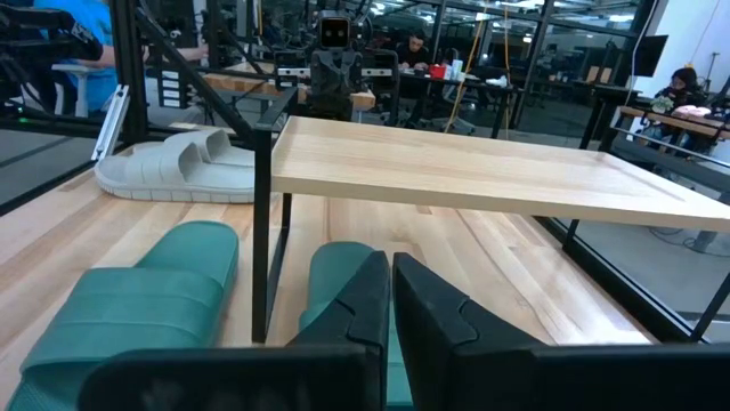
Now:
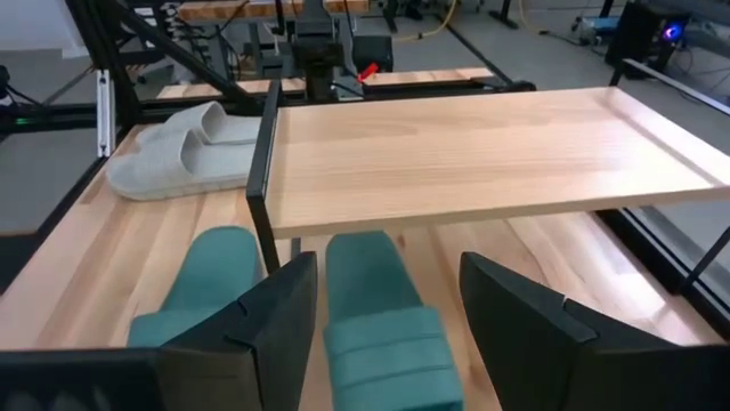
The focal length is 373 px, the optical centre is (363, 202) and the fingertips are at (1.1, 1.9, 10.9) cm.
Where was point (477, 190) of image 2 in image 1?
[477, 184]
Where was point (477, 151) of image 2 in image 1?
[479, 164]
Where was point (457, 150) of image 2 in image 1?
[460, 161]
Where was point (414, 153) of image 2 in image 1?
[419, 157]
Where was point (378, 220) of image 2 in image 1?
[378, 187]
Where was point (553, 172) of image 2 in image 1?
[552, 186]
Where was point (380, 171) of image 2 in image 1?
[384, 161]
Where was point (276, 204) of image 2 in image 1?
[278, 162]
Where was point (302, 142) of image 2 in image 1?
[310, 135]
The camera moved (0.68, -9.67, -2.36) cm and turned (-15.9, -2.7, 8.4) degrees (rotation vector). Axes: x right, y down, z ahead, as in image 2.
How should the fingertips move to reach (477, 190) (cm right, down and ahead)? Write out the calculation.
Same point in image 1: (477, 184)
Lens distortion: small
Without the rotation = (477, 184) rotated by (15.9, 2.7, -8.4) degrees = (492, 55)
Shift in y = 55 - 190 = -135 px
Pixels from centre = 55 - 202 = -147 px
Depth = (focal length * move down - pixels from centre * move ahead) / shift = (373 * (-9.67) - (-147) * (-2.36)) / (-135) = (-3606.91 - 346.92) / (-135) = -3953.83 / (-135) = 29.3 cm
Right of the camera = (x - centre x) * depth / focal length = (477 - 363) * 29.3 / 373 = 9.0 cm
Down from the camera = (y - centre y) * depth / focal length = (190 - 202) * 29.3 / 373 = -0.9 cm
From the fingertips = (right, down, depth) - fingertips = (9.0, -0.9, 29.3) - (1.1, 1.9, 10.9) = (7.9, -2.8, 18.4) cm
Between the fingers? no
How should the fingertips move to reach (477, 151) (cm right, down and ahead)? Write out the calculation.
Same point in image 1: (479, 164)
Lens distortion: small
Without the rotation = (479, 164) rotated by (15.9, 2.7, -8.4) degrees = (493, 32)
Shift in y = 32 - 151 = -119 px
Pixels from centre = 32 - 202 = -170 px
Depth = (focal length * move down - pixels from centre * move ahead) / shift = (373 * (-9.67) - (-170) * (-2.36)) / (-119) = (-3606.91 - 401.2) / (-119) = -4008.11 / (-119) = 33.7 cm
Right of the camera = (x - centre x) * depth / focal length = (477 - 363) * 33.7 / 373 = 10.3 cm
Down from the camera = (y - centre y) * depth / focal length = (151 - 202) * 33.7 / 373 = -4.6 cm
From the fingertips = (right, down, depth) - fingertips = (10.3, -4.6, 33.7) - (1.1, 1.9, 10.9) = (9.2, -6.5, 22.8) cm
Between the fingers? no
